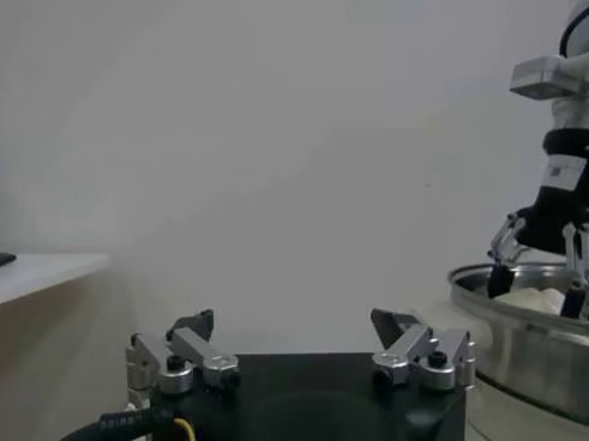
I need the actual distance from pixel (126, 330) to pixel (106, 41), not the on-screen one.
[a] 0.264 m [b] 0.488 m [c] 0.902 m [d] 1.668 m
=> b
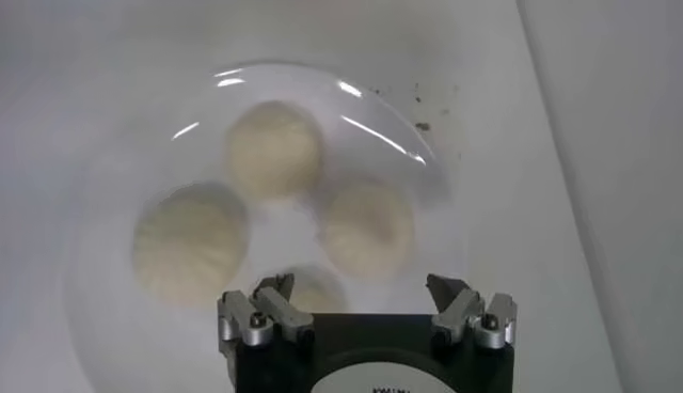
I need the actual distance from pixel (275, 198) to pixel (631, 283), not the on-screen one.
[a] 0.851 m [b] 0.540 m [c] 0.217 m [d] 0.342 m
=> d
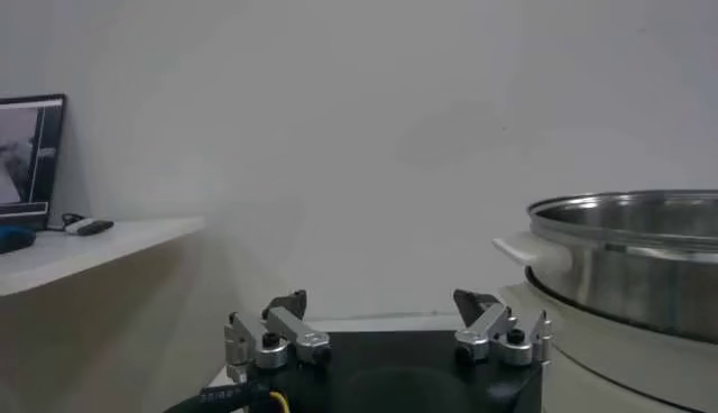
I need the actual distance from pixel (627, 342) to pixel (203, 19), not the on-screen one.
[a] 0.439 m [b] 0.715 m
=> b
